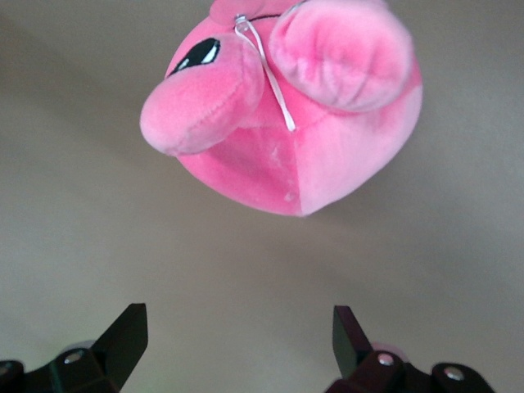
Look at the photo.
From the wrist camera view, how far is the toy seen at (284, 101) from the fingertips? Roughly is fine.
4 in.
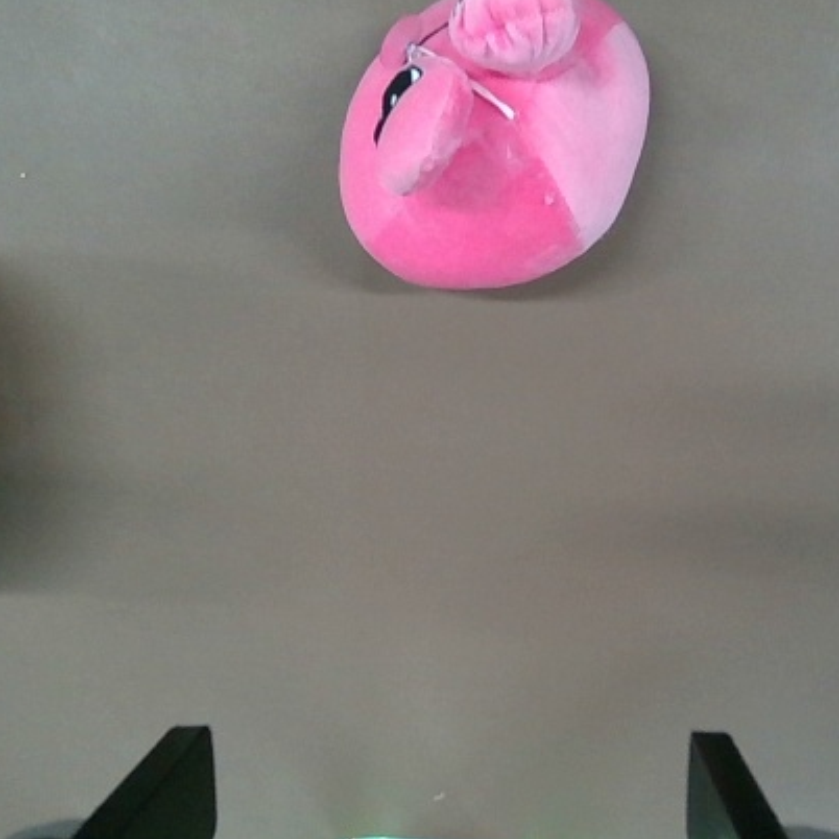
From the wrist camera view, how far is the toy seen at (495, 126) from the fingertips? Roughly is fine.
12 in.
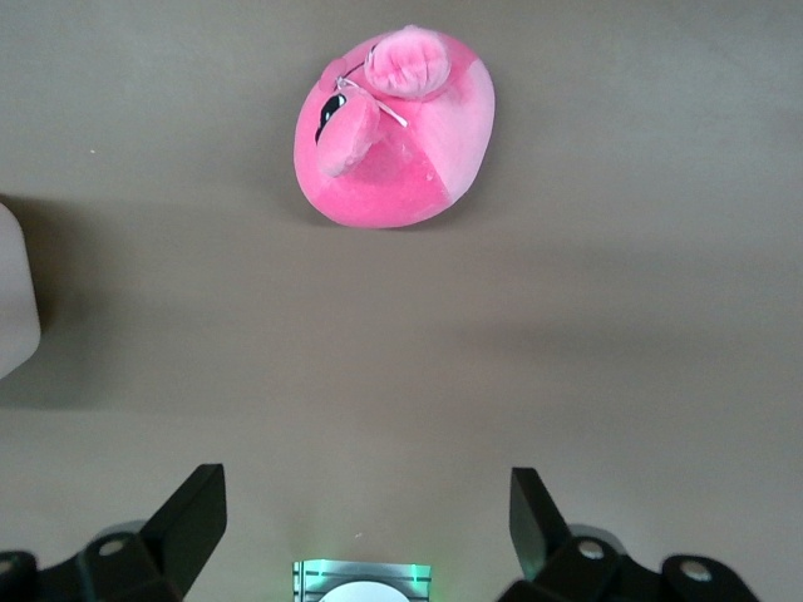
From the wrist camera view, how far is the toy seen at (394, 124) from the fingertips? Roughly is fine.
10 in.
